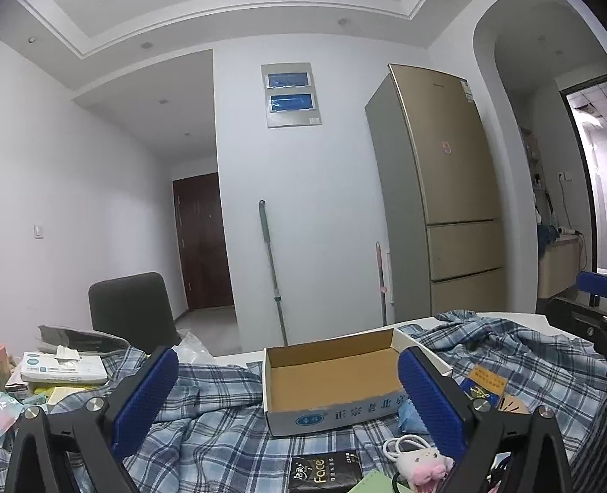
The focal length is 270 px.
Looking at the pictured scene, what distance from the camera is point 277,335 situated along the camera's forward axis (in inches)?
58.86

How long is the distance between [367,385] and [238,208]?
1.30 meters

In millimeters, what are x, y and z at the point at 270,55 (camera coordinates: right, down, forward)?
(-201, -1339, 1485)

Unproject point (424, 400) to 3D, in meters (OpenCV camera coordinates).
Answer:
(0.046, 0.055, 0.079)

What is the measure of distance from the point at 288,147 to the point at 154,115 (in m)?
1.84

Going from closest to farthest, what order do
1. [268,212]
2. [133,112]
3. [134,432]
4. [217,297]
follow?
1. [134,432]
2. [268,212]
3. [133,112]
4. [217,297]

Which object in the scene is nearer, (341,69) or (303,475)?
(303,475)

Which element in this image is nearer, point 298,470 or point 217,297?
point 298,470

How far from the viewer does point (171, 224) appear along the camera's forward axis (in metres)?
3.83

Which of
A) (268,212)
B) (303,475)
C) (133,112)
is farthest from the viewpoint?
(133,112)

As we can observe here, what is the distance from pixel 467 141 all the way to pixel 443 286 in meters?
0.74

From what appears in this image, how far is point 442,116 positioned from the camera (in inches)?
42.28

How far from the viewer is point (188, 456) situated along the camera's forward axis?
0.652 feet

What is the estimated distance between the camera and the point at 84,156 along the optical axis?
1.60 metres

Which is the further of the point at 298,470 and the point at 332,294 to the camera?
the point at 332,294

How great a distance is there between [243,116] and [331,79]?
643 millimetres

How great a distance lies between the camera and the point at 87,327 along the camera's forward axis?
1.47 m

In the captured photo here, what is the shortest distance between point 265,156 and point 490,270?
139.5 centimetres

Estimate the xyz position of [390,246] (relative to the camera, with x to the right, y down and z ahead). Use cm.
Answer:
(52.6, -0.4, 154.3)

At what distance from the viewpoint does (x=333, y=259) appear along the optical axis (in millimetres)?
1535

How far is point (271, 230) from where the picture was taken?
58.98 inches

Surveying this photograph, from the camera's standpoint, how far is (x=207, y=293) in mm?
4014

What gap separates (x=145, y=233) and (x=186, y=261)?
3.970ft
